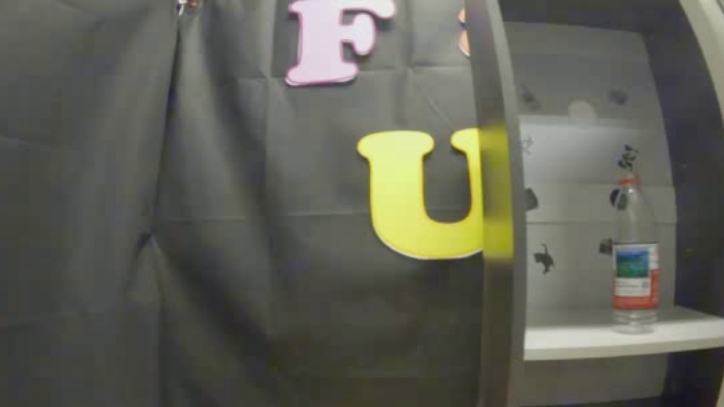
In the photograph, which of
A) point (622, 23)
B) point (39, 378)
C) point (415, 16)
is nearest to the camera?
point (39, 378)

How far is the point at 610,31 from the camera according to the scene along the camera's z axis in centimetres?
72.5

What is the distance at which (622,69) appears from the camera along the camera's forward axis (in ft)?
2.336

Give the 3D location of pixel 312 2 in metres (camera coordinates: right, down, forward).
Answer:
(-0.134, -0.669, 1.118)

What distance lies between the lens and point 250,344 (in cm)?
89.6

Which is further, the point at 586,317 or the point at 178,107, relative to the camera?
the point at 178,107

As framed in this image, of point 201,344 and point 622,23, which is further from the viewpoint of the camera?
point 201,344

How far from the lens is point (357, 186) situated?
36.86 inches

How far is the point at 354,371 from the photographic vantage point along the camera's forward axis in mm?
849

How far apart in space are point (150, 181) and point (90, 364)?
49.0cm

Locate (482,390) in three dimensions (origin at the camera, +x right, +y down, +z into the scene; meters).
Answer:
(0.216, 0.364, 0.666)

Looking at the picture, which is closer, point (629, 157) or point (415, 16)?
point (629, 157)

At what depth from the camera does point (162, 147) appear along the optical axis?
0.988 m

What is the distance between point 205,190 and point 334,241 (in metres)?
0.331

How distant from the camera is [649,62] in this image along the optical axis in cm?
69.5

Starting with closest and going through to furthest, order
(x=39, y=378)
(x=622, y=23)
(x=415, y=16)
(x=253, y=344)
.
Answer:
(x=39, y=378) < (x=622, y=23) < (x=253, y=344) < (x=415, y=16)

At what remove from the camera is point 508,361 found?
0.425m

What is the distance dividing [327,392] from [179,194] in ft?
2.038

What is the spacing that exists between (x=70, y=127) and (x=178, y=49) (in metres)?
0.464

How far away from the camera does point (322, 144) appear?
975mm

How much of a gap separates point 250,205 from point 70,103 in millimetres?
490

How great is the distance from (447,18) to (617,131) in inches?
23.60

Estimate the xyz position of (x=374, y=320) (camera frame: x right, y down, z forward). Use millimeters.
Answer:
(28, 272, 856)
